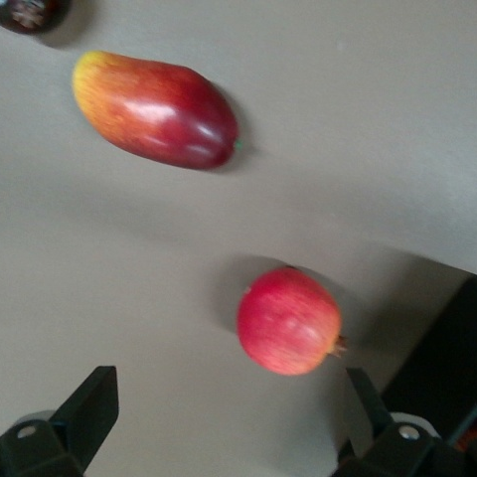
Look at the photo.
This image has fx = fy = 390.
the oval fruit at [157, 109] measured width:
62 mm
the oval fruit at [157, 109] major axis length:
113 mm
